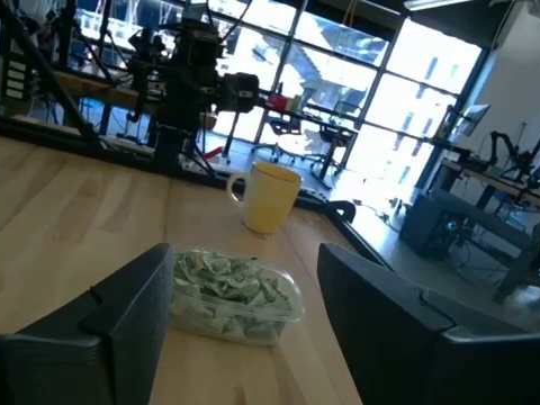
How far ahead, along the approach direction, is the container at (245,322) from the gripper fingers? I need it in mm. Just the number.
184
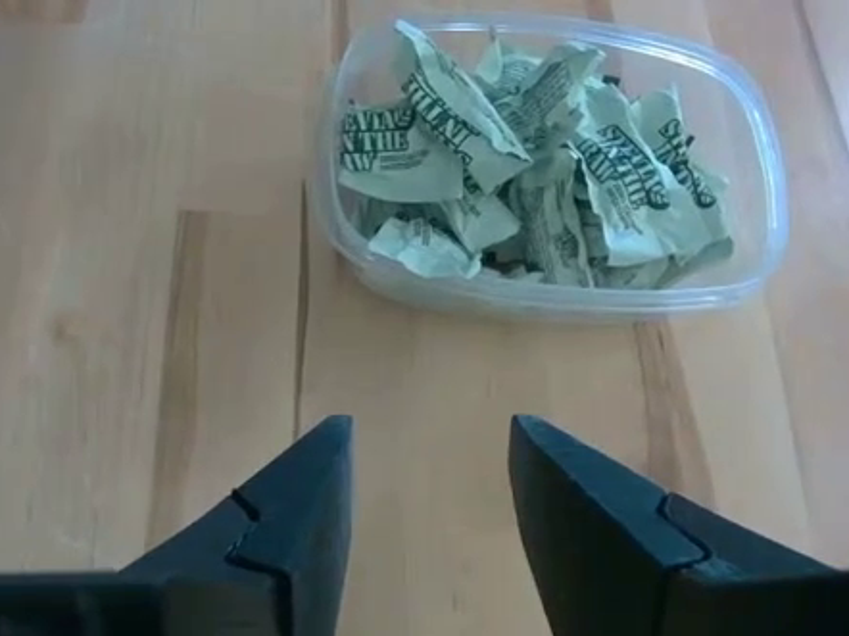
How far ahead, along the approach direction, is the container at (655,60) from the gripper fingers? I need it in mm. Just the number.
136
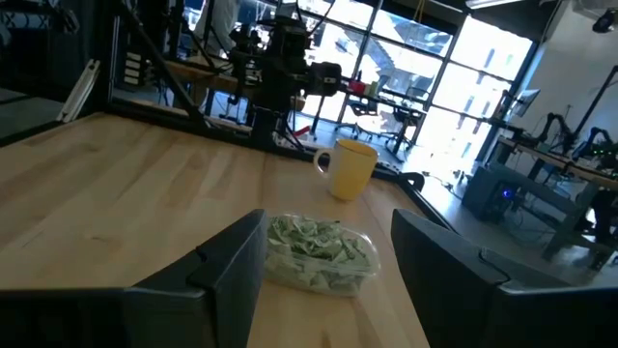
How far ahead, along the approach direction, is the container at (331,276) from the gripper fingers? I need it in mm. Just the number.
184
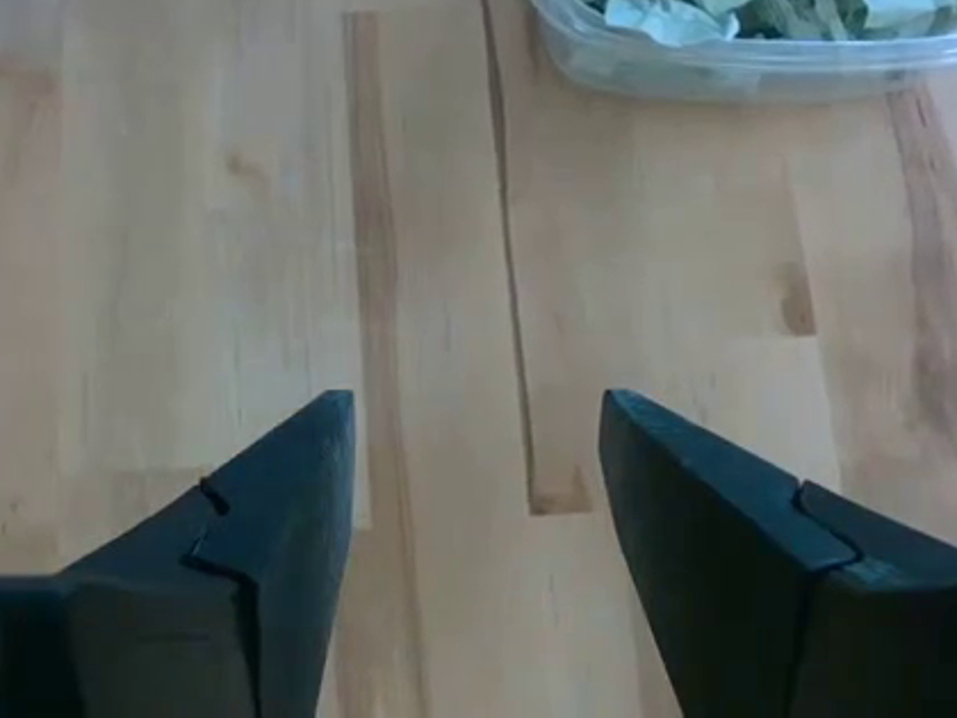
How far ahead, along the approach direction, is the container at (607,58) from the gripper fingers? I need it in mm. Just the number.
104
